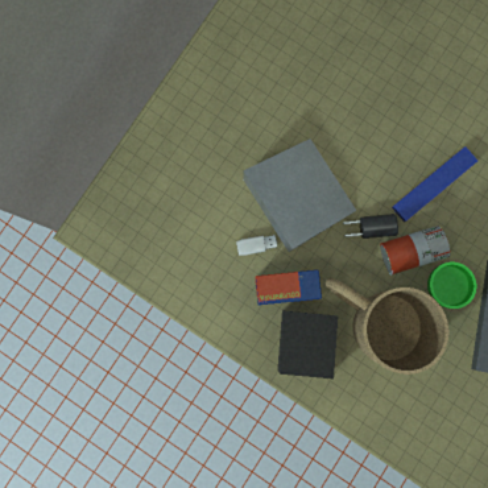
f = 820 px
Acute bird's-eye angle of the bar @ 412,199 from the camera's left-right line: 39 degrees
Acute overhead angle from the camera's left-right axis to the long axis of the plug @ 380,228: 6 degrees
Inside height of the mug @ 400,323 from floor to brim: 8.9 cm
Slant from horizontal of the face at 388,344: 0 degrees
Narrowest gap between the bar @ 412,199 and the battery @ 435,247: 1.4 cm
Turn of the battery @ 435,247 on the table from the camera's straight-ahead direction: 69 degrees
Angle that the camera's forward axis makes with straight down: 4 degrees
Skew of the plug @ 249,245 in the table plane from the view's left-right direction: 11 degrees
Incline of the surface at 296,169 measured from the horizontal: 35 degrees
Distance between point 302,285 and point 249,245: 7.7 cm
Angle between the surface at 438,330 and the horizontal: 88 degrees
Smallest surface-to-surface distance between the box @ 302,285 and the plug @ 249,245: 2.4 cm
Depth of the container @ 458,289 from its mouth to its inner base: 1.6 cm
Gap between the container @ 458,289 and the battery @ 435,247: 0.4 cm
